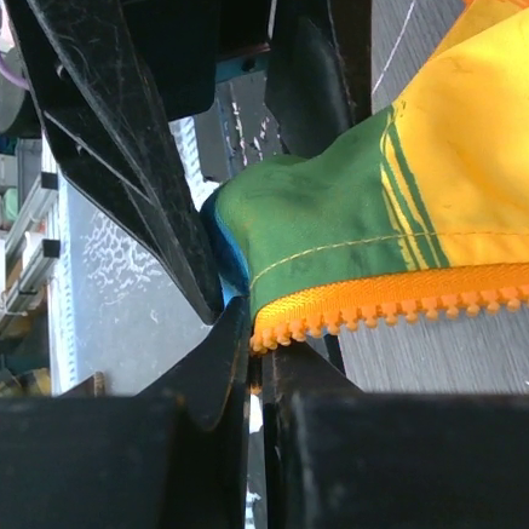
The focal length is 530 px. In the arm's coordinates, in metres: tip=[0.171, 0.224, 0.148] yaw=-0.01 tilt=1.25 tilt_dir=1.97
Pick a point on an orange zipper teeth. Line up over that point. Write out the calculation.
Orange zipper teeth: pixel (484, 288)
Where the gripper would land: (500, 322)
Offset right in the image ~ 0.068 m (measured in the arm's xy plane; from this camera angle, the point appears left of the landing spot)
Offset up in the image ~ 0.001 m
Image right, in the arm's axes = (cos(yaw), sin(yaw)) = (cos(-0.01), sin(-0.01)) = (1.000, -0.010)
Image up, in the arm's axes = (-sin(yaw), cos(yaw)) = (0.010, 1.000)
Move = offset right * image right + offset up * image up = 0.068 * (1.000, -0.010) + 0.001 * (0.010, 1.000) = (0.068, 0.000) m
New position = tip + move = (0.171, 0.224) + (0.068, 0.000) = (0.239, 0.224) m
Distance to move = sqrt(0.068**2 + 0.000**2) = 0.068 m
Lined up before moving (within 0.02 m)? 0.068 >= 0.02, so no
